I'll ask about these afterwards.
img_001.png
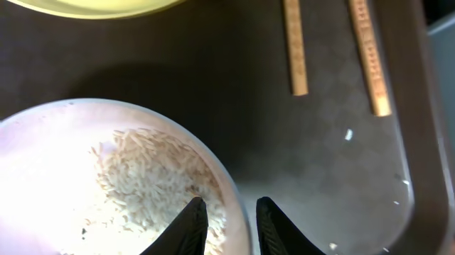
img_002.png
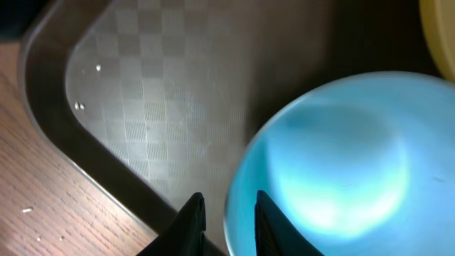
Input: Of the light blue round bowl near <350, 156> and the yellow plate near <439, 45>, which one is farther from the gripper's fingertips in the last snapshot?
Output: yellow plate
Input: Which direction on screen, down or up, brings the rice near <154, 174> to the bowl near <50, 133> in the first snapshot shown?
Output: up
